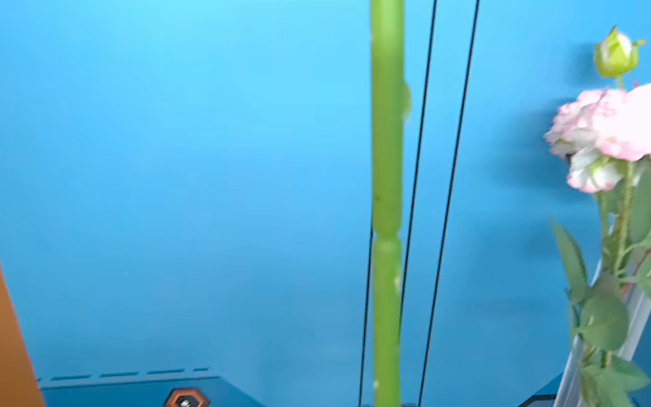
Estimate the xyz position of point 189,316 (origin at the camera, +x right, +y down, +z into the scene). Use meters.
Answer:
(-0.129, 0.101, 0.471)

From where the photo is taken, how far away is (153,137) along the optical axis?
15.16 inches

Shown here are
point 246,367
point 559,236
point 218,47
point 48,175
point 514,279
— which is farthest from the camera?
point 246,367

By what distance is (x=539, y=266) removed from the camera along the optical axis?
0.462 meters

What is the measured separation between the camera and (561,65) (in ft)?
1.190

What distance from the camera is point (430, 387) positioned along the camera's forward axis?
536mm

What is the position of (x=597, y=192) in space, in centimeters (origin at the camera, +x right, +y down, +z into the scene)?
(17.9, -0.7, 27.3)

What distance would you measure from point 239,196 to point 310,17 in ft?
0.520

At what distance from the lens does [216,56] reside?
356mm

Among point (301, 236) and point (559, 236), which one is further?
point (301, 236)

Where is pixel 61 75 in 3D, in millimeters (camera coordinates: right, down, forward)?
(-193, -91, 360)

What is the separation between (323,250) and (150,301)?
170 millimetres

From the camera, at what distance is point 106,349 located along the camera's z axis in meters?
0.484

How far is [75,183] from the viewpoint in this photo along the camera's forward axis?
0.401 metres

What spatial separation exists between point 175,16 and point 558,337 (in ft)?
1.652

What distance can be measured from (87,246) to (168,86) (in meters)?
0.160

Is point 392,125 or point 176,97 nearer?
point 392,125

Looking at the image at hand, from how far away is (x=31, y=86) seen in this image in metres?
0.364

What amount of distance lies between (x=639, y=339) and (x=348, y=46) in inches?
16.51

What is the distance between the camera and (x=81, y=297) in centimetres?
45.5

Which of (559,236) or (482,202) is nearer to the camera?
(559,236)

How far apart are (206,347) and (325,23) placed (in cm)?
32.5

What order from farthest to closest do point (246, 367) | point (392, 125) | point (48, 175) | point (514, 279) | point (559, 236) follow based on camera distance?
point (246, 367) > point (514, 279) > point (48, 175) > point (559, 236) > point (392, 125)
